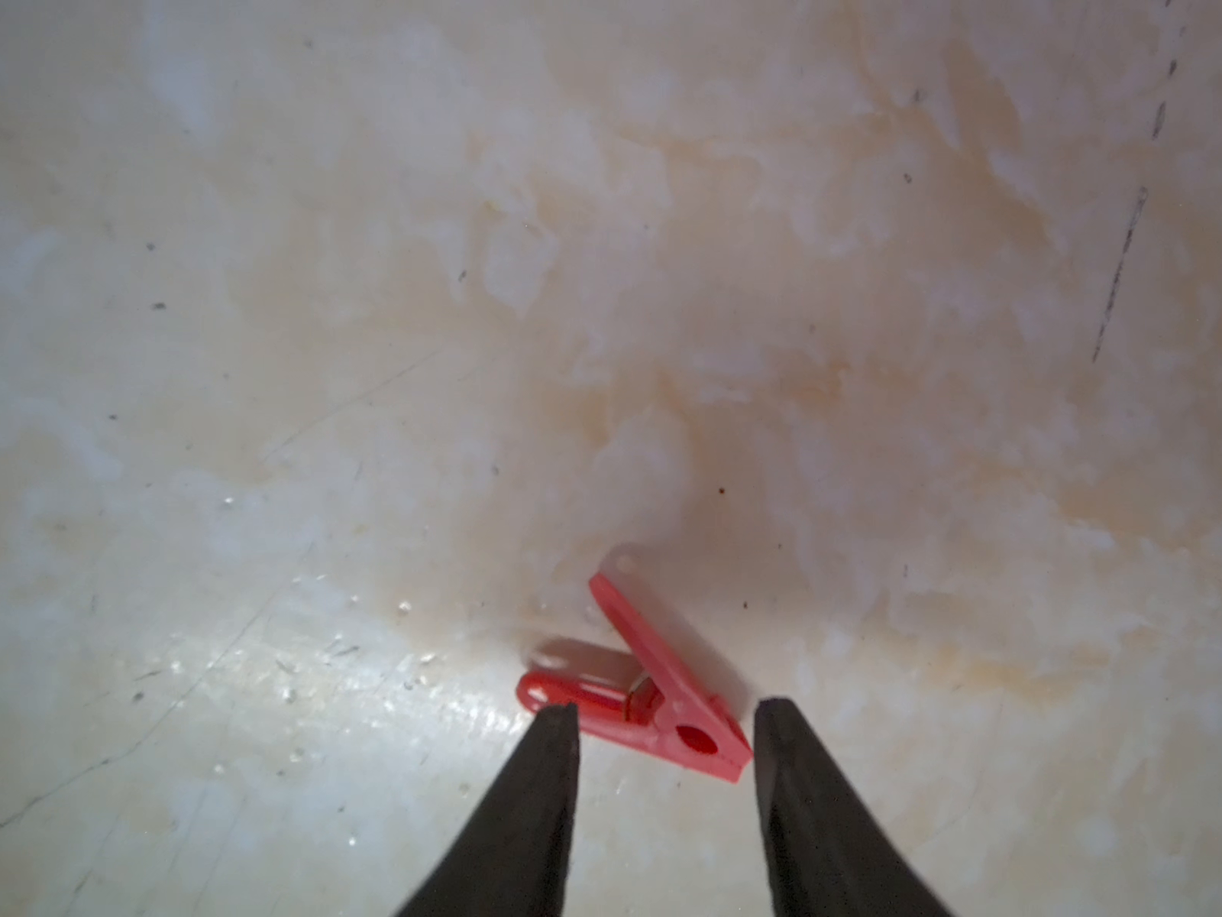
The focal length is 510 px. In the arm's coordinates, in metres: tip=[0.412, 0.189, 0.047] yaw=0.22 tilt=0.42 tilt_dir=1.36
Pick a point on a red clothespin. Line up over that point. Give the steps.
Red clothespin: pixel (668, 717)
Going straight down, the gripper lands at: (662, 681)
Offset right in the picture: about 0.002 m
Offset up in the picture: about -0.009 m
Picture right, in the arm's axes = (cos(yaw), sin(yaw)) = (cos(0.22), sin(0.22)) = (0.976, 0.218)
Picture up, in the arm's axes = (-sin(yaw), cos(yaw)) = (-0.218, 0.976)
Move = offset right * picture right + offset up * picture up = 0.002 * (0.976, 0.218) + (-0.009) * (-0.218, 0.976) = (0.004, -0.008) m
New position = tip + move = (0.412, 0.189) + (0.004, -0.008) = (0.416, 0.181) m
Distance to move = sqrt(0.004^2 + (-0.008)^2) = 0.009 m
Lined up to begin with (within 0.02 m)? 0.009 < 0.02, so yes
